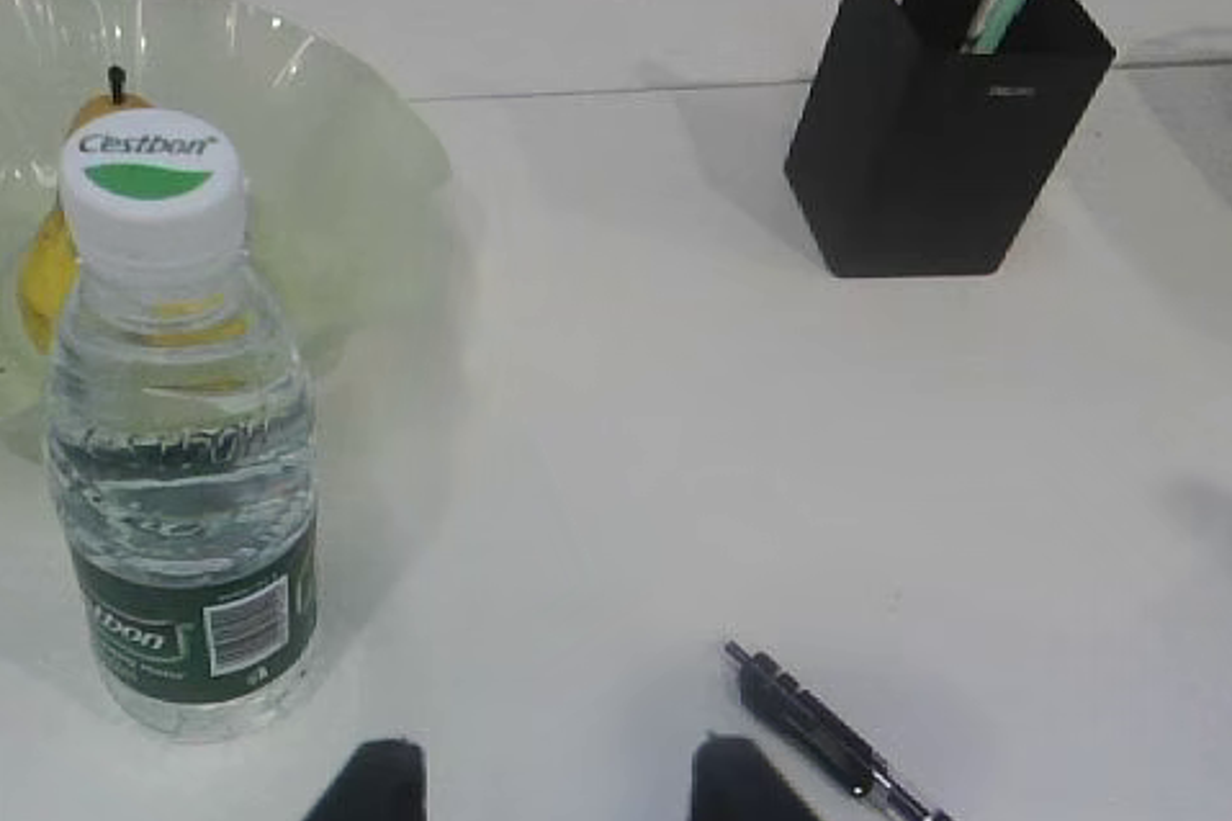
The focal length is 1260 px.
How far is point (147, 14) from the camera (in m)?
0.47
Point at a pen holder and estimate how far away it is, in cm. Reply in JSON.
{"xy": [929, 142], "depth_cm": 45.8}
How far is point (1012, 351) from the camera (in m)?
0.49
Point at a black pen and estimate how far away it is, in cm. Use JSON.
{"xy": [770, 693], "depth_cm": 37.3}
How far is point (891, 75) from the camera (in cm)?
45.0
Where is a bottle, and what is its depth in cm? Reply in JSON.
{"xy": [181, 400], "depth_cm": 25.3}
